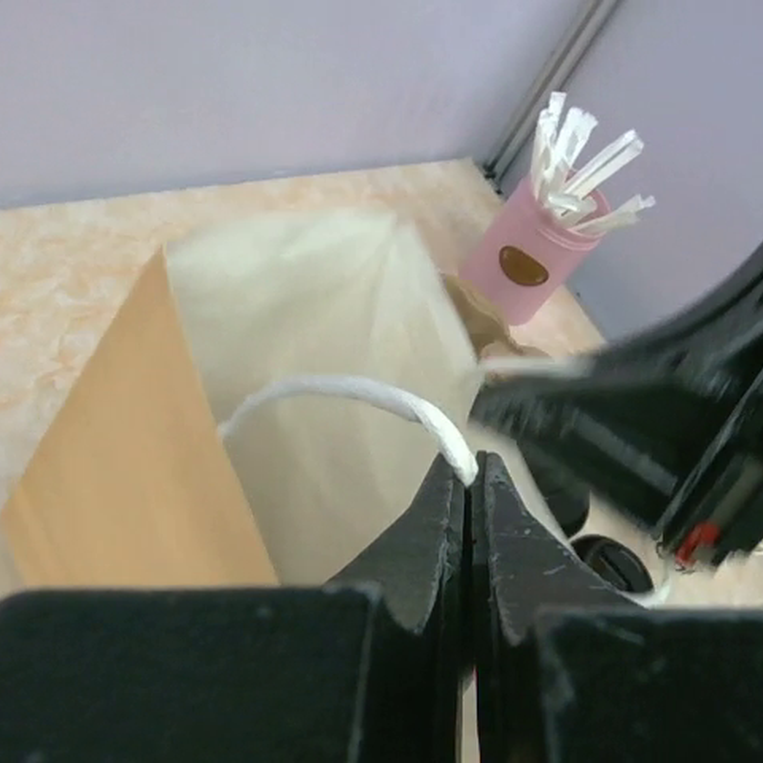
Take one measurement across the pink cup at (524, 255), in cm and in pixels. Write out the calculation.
Real span ≈ 9.8 cm
Opposite edges: (488, 229), (561, 282)
Span in pixels = sqrt((561 - 488)^2 + (282 - 229)^2) = 90 px
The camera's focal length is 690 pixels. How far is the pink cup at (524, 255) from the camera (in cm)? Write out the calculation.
Distance = focal length * real span / span in pixels = 690 * 9.8 / 90 = 75.1 cm
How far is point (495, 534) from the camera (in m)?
0.10
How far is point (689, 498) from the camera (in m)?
0.23
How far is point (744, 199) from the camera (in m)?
0.77
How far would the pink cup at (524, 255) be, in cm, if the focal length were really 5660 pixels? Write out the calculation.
Distance = focal length * real span / span in pixels = 5660 * 9.8 / 90 = 616.3 cm
